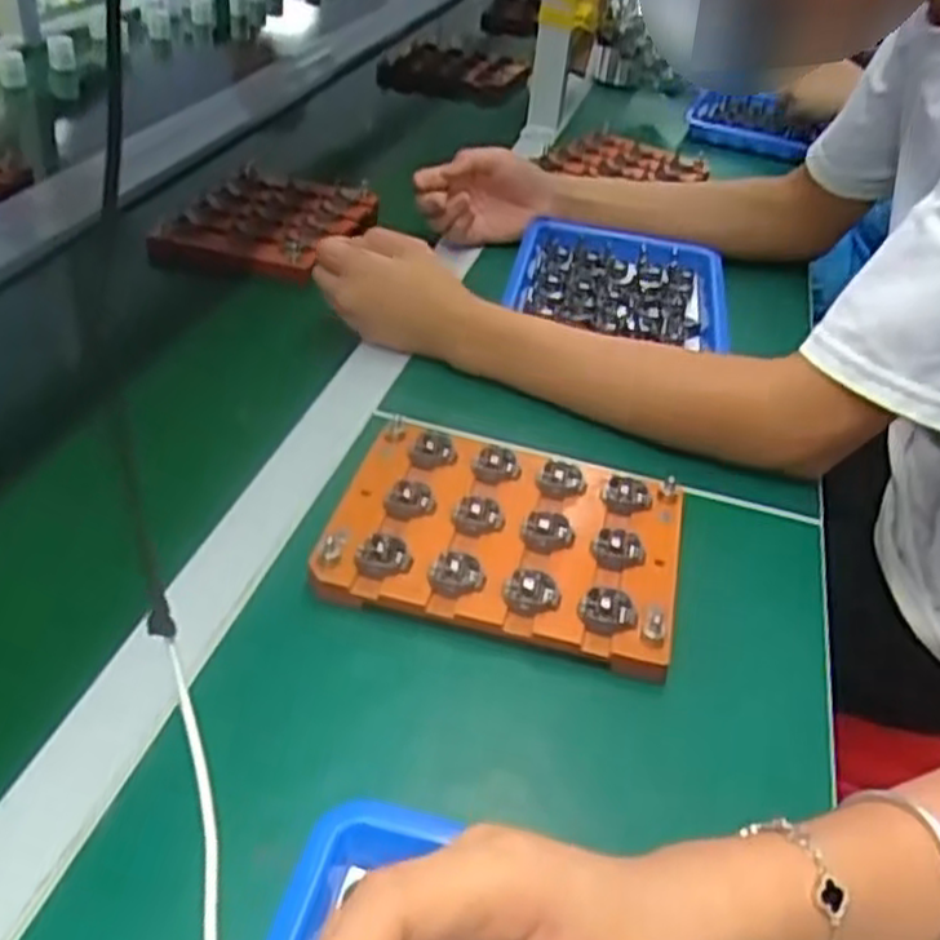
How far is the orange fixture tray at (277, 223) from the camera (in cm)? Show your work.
Endpoints: (147, 251), (378, 202)
Actual span ≈ 22.0 cm
Apparent span = √((378 - 147)² + (251 - 202)²) = 236 px
Focal length ≈ 950 px
Depth = focal length × actual span / apparent span = 950 × 22.0 / 236 = 88.6 cm
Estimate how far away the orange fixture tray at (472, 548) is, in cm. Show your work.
Endpoints: (335, 507), (678, 592)
Actual span ≈ 20.0 cm
Apparent span = √((678 - 335)² + (592 - 507)²) = 353 px
Depth = focal length × actual span / apparent span = 950 × 20.0 / 353 = 53.8 cm
